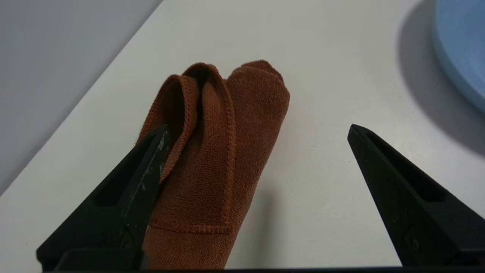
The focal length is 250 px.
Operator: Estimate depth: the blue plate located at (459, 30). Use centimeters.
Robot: 22.4 centimetres
